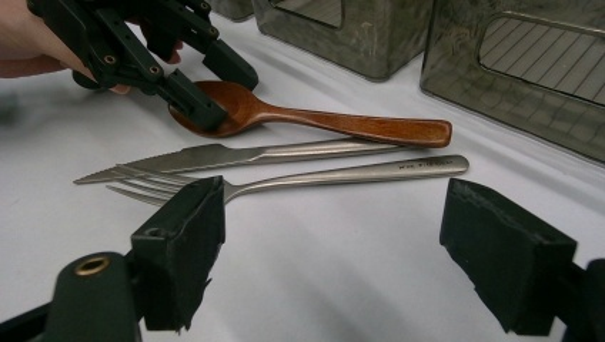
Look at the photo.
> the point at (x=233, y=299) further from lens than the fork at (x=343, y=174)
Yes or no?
no
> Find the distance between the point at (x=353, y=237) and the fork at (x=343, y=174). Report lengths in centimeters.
3.8 cm
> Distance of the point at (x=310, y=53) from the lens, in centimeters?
26.3 cm
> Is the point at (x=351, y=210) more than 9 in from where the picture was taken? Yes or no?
no
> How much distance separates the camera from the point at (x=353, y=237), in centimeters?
15.0 cm
